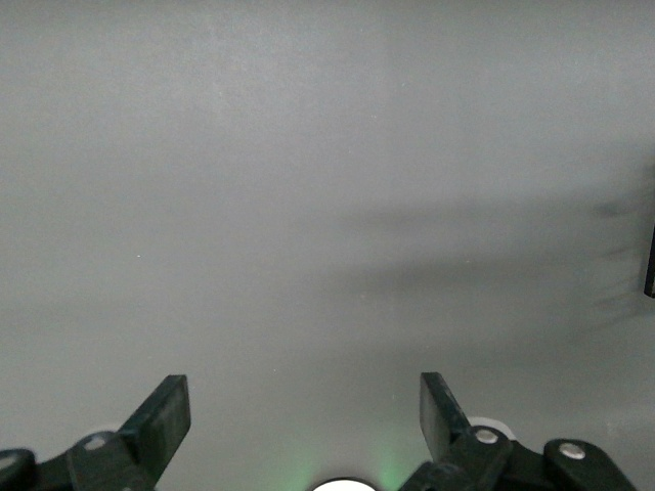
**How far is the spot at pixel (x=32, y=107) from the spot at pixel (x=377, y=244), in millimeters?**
roughly 479 mm

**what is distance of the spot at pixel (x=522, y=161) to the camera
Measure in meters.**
roughly 0.522 m

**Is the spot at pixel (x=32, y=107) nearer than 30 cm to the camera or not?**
no

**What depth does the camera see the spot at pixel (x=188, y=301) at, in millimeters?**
roughly 581 mm

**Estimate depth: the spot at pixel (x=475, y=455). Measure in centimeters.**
roughly 9.8 cm

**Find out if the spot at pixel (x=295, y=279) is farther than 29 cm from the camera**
yes

